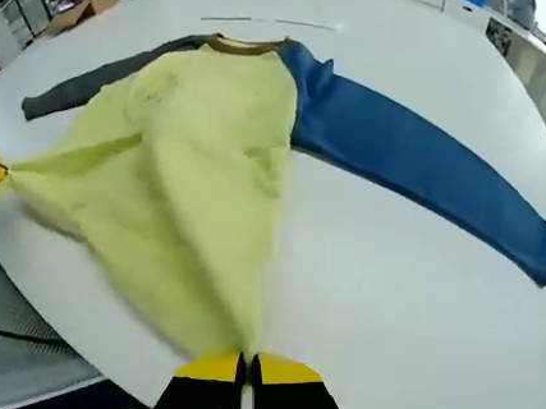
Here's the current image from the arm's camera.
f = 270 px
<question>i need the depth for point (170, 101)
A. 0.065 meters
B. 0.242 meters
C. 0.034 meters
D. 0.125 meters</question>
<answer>B</answer>
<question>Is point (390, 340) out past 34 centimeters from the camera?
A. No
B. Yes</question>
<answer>A</answer>
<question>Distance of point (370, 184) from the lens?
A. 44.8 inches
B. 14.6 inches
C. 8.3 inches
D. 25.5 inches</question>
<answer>C</answer>
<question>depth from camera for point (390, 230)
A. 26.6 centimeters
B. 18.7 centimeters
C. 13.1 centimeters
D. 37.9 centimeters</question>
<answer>B</answer>
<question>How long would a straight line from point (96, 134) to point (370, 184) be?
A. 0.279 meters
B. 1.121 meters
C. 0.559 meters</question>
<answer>A</answer>
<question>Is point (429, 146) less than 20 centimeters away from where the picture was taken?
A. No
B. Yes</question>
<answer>A</answer>
